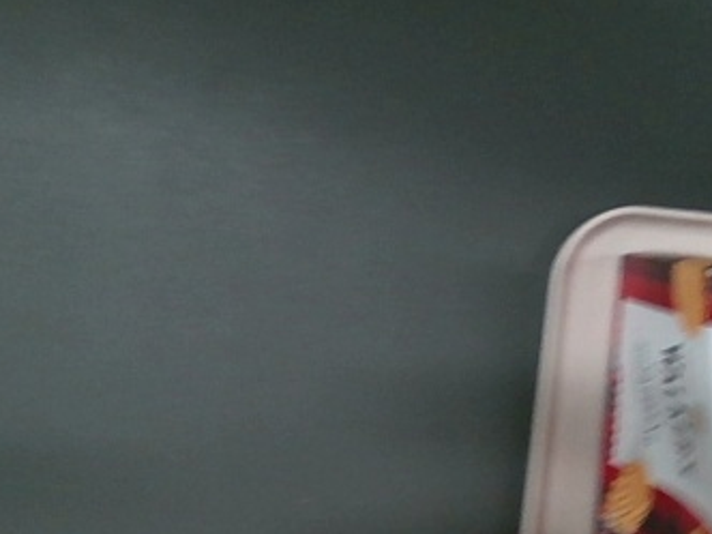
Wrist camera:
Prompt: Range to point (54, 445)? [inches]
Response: 14.8 inches

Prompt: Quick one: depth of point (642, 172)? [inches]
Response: 14.2 inches

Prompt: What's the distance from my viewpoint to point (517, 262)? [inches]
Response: 14.4 inches

